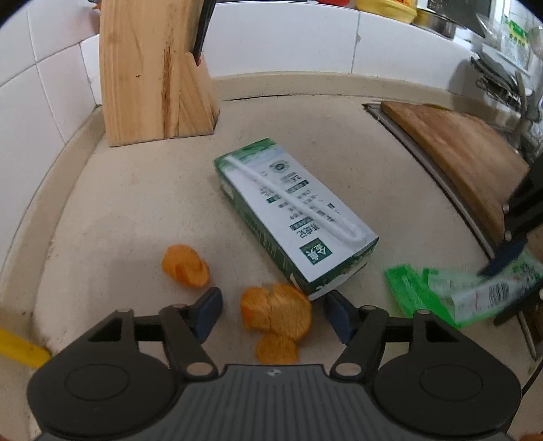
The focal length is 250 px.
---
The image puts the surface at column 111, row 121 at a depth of 26cm.
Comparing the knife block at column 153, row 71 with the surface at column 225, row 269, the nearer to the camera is the surface at column 225, row 269.
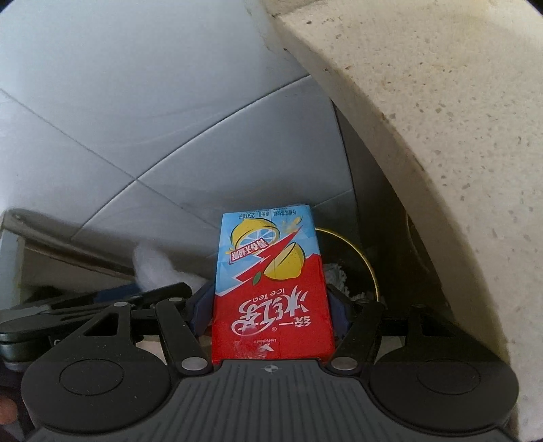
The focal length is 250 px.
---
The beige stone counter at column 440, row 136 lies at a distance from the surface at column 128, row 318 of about 12cm.
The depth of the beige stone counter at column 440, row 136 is 7cm.
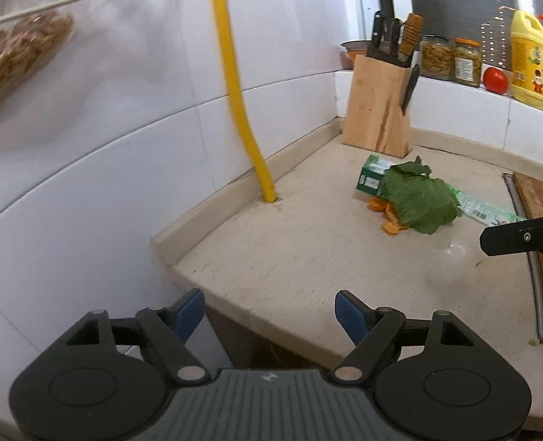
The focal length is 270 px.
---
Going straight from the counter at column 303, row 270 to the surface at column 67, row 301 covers 27cm.
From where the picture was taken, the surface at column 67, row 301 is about 22cm away.
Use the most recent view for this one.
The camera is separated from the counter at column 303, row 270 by 29cm.
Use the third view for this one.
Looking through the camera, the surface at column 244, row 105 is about 36cm away.
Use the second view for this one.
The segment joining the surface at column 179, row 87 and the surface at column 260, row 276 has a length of 17cm.
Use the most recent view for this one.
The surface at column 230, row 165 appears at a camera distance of 39cm.
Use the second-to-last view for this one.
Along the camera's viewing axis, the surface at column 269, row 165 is 30cm out.
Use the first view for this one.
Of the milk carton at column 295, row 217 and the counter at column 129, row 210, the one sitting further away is the counter.
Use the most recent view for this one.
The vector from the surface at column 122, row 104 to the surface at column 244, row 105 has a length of 18cm.
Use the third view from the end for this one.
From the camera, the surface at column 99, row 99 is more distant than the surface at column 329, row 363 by 17cm.
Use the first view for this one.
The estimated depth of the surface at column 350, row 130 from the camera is 31cm.
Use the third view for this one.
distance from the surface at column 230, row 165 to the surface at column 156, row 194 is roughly 13cm
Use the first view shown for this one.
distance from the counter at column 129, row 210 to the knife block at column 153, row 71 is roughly 16cm
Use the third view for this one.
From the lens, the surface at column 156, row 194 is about 30cm away.
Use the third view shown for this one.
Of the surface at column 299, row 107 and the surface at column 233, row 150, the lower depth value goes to the surface at column 233, row 150.
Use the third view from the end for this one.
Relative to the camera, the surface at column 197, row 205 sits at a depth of 22cm.
